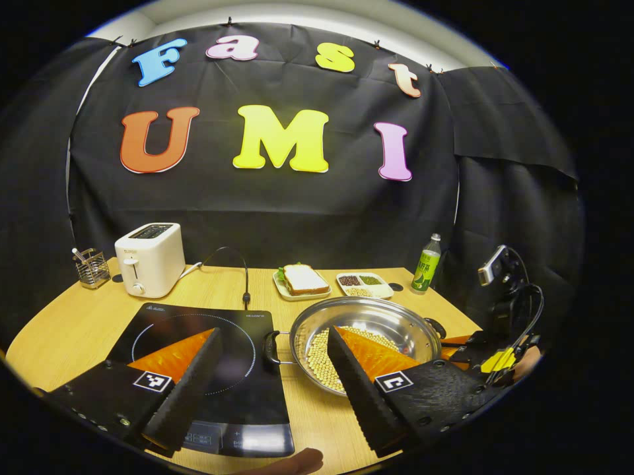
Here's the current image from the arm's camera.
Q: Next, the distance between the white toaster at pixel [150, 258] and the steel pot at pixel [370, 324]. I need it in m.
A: 0.472 m
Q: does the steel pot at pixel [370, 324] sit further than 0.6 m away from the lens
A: Nope
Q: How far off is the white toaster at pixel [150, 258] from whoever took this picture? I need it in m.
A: 0.338 m
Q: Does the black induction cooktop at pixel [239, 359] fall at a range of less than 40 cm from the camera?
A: Yep
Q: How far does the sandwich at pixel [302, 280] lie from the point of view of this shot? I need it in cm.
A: 52.7 cm
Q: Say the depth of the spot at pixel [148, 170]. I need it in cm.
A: 51.6 cm
